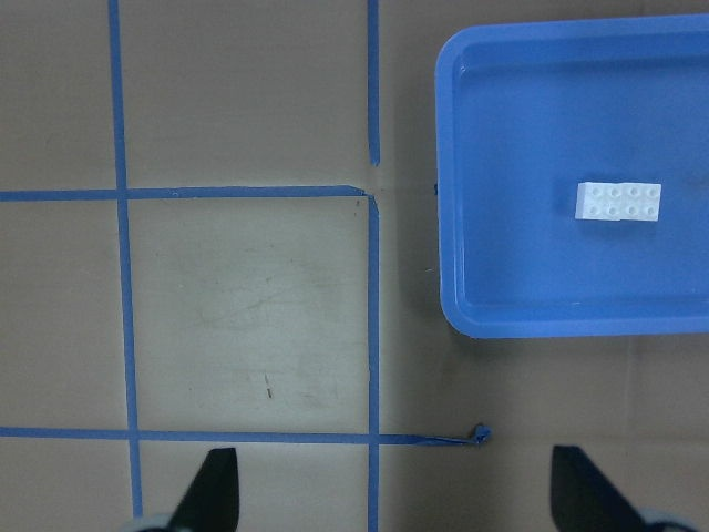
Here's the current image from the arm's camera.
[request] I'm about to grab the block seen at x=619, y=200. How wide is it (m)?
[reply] 0.03 m
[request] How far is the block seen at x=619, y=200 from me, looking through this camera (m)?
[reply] 0.44 m
